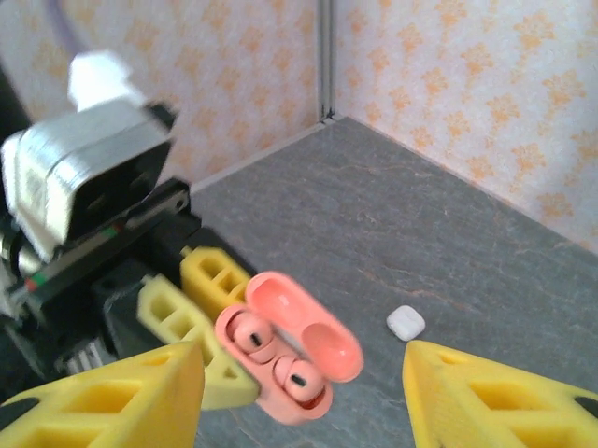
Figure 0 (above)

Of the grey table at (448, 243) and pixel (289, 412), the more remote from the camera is the grey table at (448, 243).
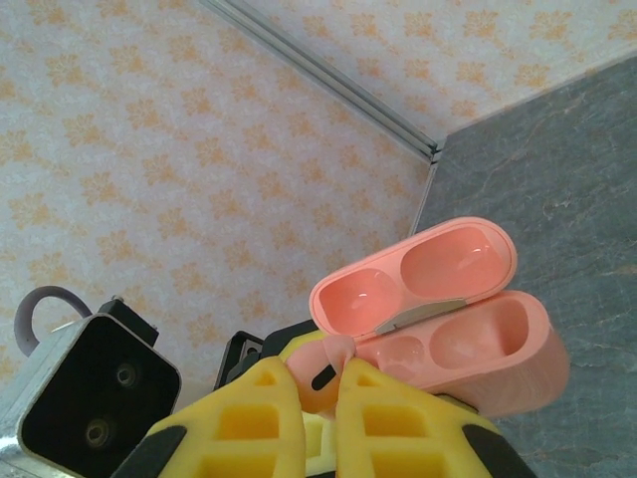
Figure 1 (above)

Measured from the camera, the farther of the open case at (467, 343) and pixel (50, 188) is pixel (50, 188).
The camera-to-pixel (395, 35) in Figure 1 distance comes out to 655 mm.
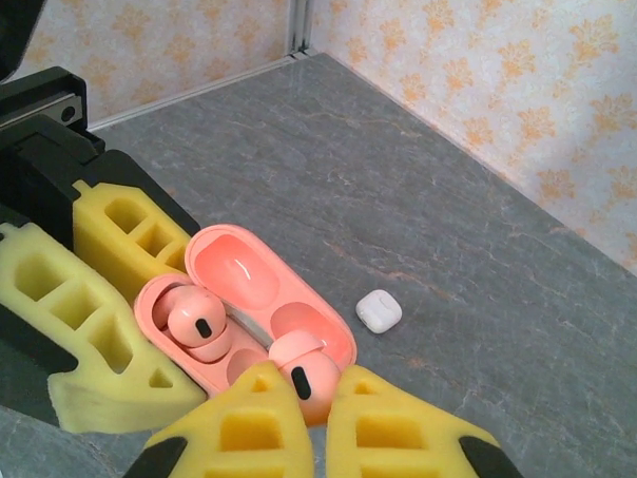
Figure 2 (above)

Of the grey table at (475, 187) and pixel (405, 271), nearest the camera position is pixel (405, 271).
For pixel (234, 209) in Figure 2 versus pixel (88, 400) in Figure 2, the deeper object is pixel (234, 209) in Figure 2.
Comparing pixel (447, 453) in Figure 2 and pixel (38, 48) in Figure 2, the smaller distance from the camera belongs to pixel (447, 453) in Figure 2.
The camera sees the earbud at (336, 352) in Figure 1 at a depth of 89 mm.
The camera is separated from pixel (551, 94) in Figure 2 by 552 mm.
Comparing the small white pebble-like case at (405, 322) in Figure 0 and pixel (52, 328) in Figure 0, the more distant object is the small white pebble-like case at (405, 322) in Figure 0.
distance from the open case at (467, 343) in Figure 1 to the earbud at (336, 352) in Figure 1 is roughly 37 mm
